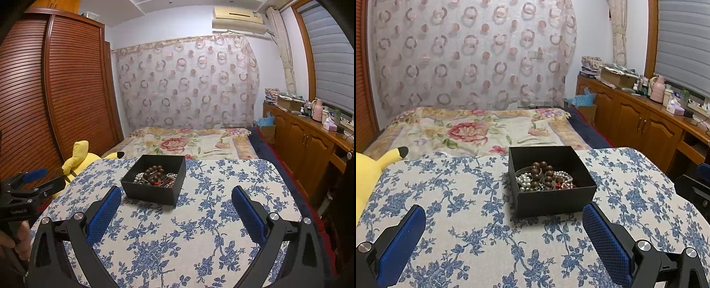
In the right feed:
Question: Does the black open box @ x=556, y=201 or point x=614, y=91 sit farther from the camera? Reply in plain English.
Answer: Point x=614, y=91, it's more distant.

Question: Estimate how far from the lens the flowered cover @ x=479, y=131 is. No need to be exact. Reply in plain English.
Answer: Somewhere near 1190 millimetres.

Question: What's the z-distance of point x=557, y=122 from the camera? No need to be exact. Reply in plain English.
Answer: I'd estimate 1414 millimetres.

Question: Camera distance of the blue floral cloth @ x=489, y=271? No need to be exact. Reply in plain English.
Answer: I'd estimate 206 millimetres.

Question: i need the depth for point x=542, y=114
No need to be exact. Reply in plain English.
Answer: Point x=542, y=114 sits about 1537 millimetres away.

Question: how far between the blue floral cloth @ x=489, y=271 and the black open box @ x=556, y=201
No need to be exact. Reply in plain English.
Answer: About 141 millimetres.

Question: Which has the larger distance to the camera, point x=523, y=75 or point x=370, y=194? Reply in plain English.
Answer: I think point x=523, y=75.

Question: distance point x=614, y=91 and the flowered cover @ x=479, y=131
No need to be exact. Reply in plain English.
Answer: Just about 1323 millimetres.

